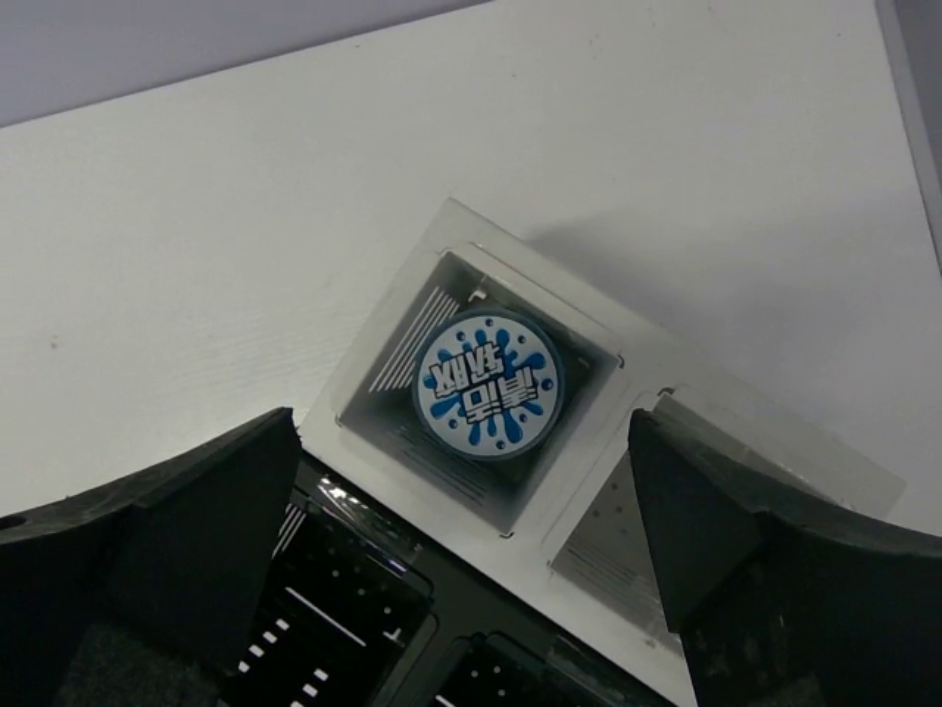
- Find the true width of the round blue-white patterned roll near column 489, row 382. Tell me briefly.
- Around 4.4cm, I'd say.
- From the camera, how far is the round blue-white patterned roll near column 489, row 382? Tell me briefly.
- Maybe 17.1cm.
